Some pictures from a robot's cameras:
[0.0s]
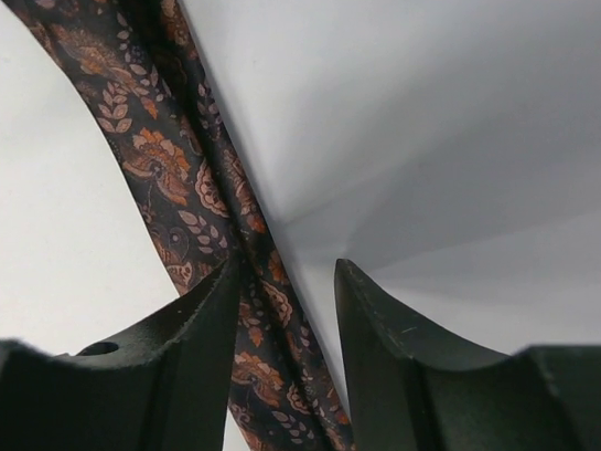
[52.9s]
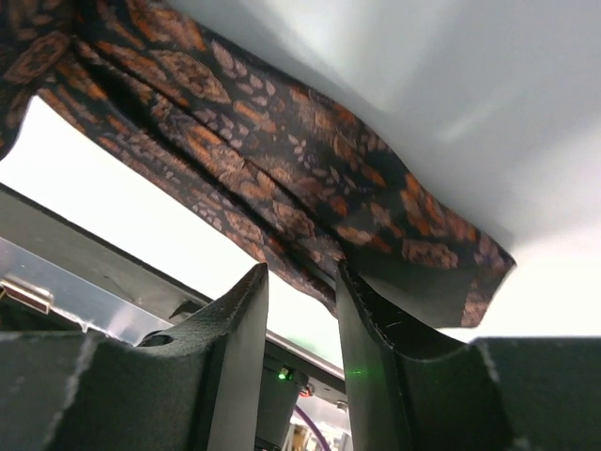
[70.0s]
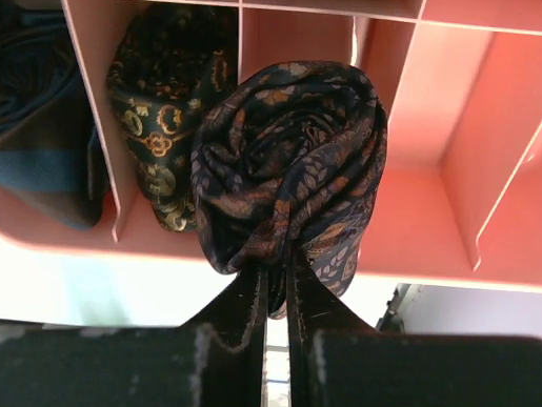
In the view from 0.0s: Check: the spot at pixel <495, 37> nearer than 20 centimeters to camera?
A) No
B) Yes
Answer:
B
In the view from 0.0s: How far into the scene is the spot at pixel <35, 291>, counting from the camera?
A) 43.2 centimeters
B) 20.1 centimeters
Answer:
B
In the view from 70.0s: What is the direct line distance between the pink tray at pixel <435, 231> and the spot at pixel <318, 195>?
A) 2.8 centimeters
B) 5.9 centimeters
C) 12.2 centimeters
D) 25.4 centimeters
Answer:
C
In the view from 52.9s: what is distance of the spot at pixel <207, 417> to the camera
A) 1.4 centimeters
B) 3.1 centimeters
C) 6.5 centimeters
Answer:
C
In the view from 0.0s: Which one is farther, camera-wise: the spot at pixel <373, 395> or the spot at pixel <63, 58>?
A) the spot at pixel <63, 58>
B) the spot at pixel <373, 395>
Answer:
A
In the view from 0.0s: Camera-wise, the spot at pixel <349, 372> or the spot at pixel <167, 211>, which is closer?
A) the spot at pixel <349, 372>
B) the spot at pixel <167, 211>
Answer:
A
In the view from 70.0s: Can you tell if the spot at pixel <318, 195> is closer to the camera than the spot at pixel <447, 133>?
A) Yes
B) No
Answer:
A
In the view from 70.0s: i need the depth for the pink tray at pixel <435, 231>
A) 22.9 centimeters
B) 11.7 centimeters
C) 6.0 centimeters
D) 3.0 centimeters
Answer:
A
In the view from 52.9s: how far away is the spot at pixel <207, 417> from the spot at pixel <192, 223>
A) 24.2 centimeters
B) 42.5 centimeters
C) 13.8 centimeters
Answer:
C
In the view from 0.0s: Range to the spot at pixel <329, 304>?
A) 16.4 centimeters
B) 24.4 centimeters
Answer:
A
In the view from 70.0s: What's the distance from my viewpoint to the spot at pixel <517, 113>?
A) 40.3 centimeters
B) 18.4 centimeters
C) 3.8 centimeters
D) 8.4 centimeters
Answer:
B
